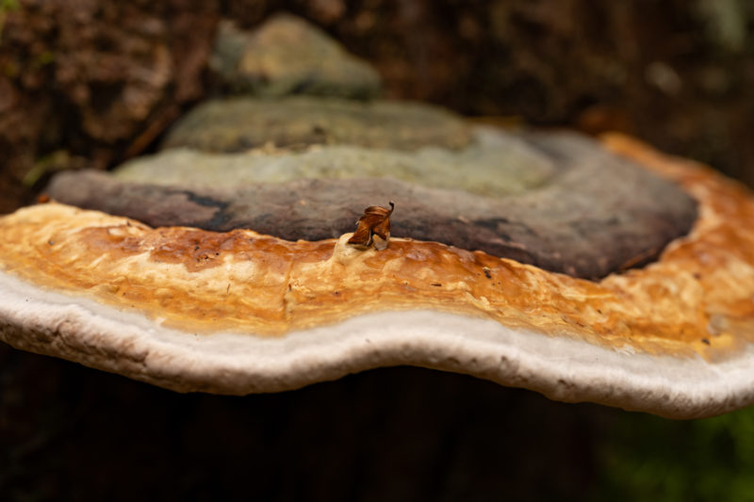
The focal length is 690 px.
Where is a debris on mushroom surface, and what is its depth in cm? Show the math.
Pixel: (373, 228)
Endpoints: (360, 248), (391, 201)
Apparent span = sqrt((391 - 360)^2 + (248 - 201)^2) = 56 px
Physical span: about 1.1 cm
Distance = focal length * physical span / apparent span = 690 * 1.1 / 56 = 13.6 cm
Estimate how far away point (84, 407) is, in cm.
19.4
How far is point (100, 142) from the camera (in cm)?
19.6
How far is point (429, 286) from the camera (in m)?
0.130
